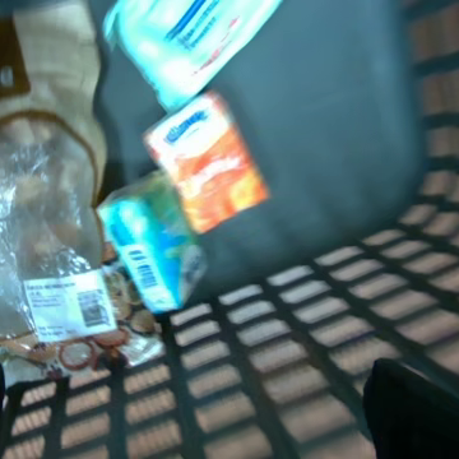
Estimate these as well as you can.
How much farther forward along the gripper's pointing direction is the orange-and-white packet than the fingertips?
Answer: 180 millimeters
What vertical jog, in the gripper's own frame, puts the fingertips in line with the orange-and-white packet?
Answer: up by 7 millimeters
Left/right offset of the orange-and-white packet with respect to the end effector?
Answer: right by 11 millimeters
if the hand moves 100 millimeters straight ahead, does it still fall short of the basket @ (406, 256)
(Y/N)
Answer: Y
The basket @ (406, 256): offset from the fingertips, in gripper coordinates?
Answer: right by 140 millimeters, then down by 55 millimeters, then forward by 152 millimeters
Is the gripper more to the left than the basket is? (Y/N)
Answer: Y
